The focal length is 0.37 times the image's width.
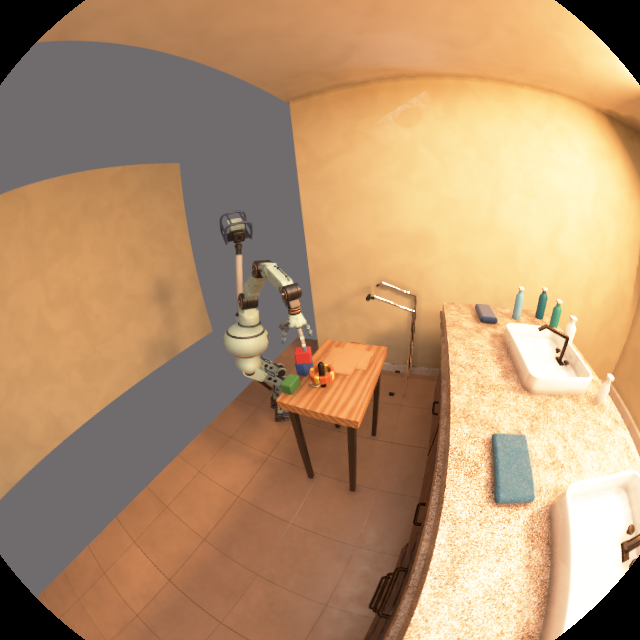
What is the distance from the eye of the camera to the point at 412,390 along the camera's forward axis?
2.090 m

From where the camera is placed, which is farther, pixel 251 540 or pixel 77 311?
pixel 77 311

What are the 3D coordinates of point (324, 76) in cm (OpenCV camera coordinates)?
(3.6, -196.0, 121.1)

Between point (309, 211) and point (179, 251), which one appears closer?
point (309, 211)

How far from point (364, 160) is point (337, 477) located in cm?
243.0

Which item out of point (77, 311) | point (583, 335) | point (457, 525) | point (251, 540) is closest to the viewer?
point (457, 525)

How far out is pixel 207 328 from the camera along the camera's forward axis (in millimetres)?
3714

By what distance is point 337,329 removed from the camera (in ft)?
8.165

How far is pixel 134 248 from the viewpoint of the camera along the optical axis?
2.358 metres

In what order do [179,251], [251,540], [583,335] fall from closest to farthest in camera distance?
[251,540]
[583,335]
[179,251]

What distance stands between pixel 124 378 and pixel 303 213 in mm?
3005

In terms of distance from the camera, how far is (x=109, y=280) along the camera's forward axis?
209.7cm

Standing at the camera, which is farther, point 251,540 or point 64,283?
point 64,283

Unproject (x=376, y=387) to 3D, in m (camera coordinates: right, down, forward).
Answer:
(0.363, 0.433, 1.467)

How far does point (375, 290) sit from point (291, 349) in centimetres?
141.6

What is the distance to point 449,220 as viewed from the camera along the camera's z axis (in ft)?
5.256

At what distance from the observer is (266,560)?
84.6cm

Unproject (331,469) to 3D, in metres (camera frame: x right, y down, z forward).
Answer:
(0.081, 1.050, 1.455)

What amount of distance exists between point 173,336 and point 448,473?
3629 mm

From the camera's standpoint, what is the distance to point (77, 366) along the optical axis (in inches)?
67.96

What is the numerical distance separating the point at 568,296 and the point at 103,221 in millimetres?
4960

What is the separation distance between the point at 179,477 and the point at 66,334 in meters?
2.070

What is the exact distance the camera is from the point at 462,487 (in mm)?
469
